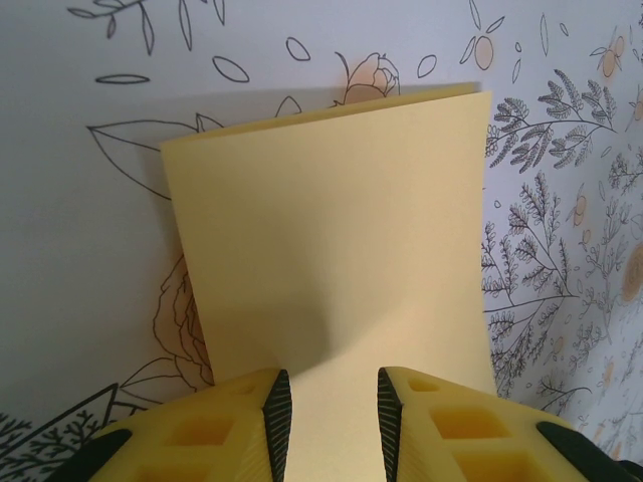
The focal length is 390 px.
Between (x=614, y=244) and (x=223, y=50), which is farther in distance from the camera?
(x=614, y=244)

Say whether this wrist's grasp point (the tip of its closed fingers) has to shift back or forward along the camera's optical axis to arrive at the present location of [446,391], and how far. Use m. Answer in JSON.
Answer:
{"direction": "back", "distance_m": 0.019}

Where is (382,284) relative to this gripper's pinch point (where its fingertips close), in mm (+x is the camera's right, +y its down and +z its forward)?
(14, -23, 13)

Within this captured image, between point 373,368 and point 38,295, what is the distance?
0.08 m

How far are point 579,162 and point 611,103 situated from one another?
0.113ft

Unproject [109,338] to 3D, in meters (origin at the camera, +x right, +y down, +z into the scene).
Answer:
(-0.039, 0.017, 0.070)

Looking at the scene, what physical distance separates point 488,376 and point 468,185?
0.08 metres

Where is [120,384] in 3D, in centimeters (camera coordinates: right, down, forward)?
(-3.8, 2.7, 7.2)

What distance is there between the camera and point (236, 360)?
0.08m

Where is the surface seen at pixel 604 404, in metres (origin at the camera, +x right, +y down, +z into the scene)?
(0.187, 0.109, 0.259)

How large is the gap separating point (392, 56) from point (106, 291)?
0.266 feet

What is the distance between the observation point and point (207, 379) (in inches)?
3.26

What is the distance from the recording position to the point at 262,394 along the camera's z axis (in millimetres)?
75

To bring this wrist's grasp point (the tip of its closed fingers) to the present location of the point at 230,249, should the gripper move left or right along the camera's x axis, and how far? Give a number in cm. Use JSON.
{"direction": "left", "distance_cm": 2.0}

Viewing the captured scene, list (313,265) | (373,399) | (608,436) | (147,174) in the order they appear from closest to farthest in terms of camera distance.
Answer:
(147,174) → (313,265) → (373,399) → (608,436)

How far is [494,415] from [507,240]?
0.298 ft

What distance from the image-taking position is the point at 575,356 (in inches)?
8.20

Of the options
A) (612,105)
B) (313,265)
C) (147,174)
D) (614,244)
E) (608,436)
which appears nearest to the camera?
(147,174)

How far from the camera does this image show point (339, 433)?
0.11m

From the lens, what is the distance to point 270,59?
3.03 inches

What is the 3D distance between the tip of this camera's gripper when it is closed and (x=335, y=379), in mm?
9

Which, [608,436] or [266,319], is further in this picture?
[608,436]

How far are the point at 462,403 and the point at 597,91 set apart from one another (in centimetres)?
15.8

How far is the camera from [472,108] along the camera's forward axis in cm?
11.5

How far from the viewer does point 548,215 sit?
158mm

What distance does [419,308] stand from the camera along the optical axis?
0.12m
